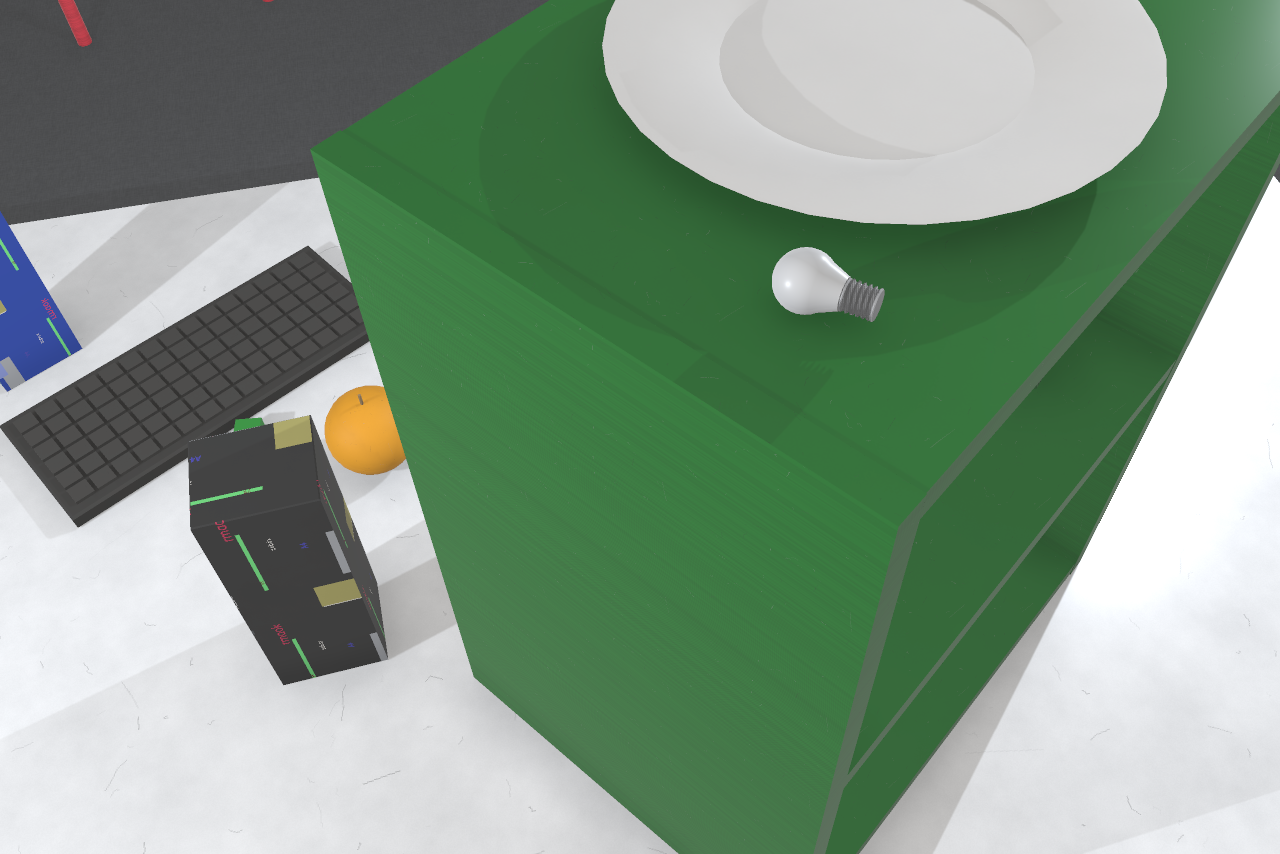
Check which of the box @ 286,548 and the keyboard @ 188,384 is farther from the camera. keyboard
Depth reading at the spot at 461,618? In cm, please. 74.8
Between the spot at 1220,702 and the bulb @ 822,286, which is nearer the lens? bulb @ 822,286
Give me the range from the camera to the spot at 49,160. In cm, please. 217.9
